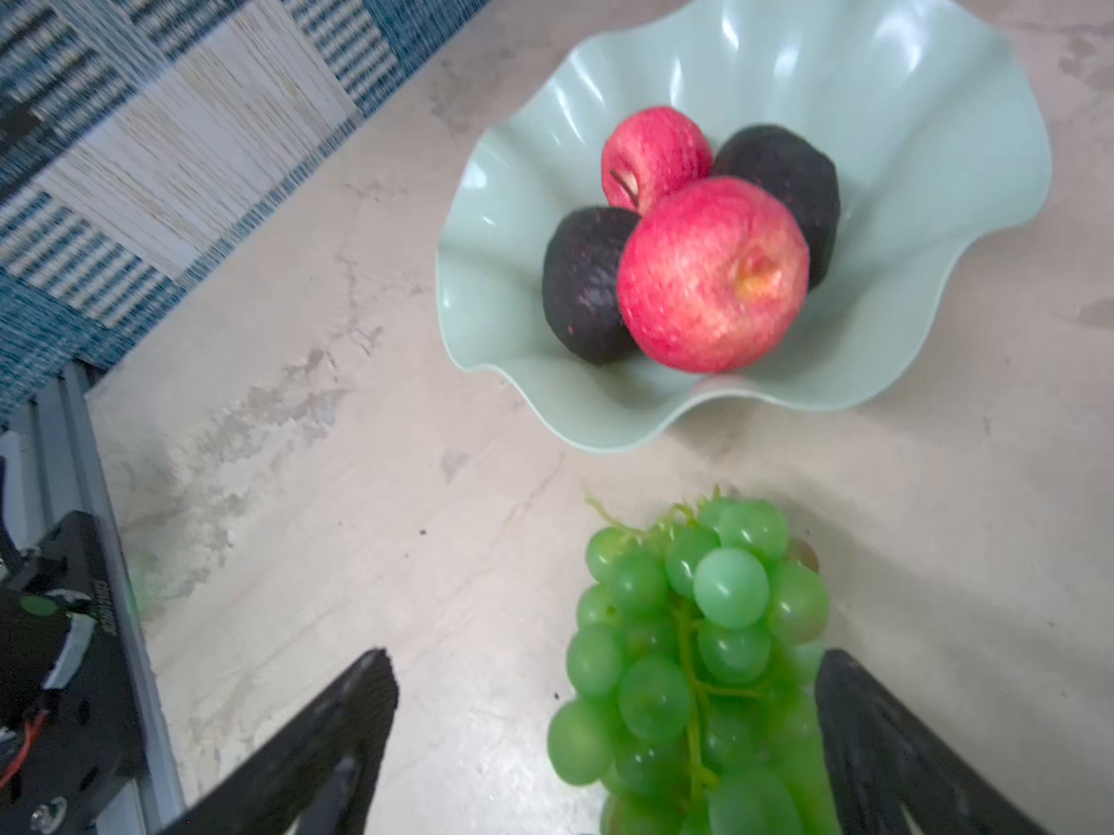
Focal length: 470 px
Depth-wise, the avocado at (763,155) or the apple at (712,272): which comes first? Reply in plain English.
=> the apple
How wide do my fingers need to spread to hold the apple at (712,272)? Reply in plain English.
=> 54 mm
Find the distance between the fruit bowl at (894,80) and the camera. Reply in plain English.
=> Somewhere near 193 mm.
